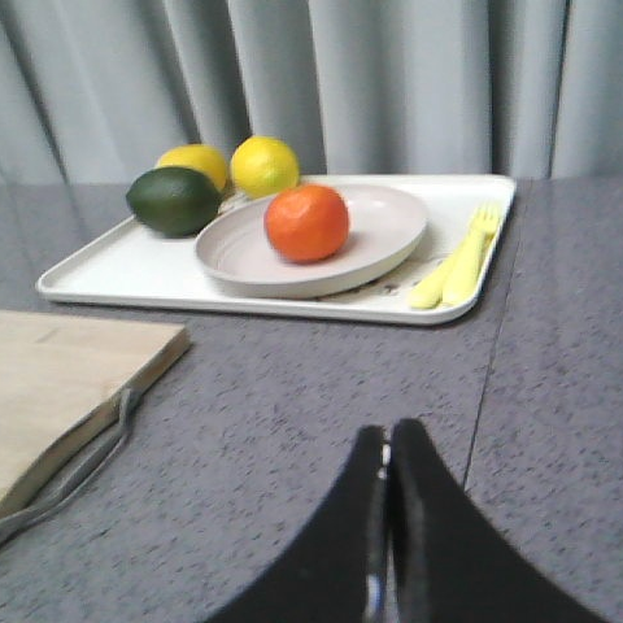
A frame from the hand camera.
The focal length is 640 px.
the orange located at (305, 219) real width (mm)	68
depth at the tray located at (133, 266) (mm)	578
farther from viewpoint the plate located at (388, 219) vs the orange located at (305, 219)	plate
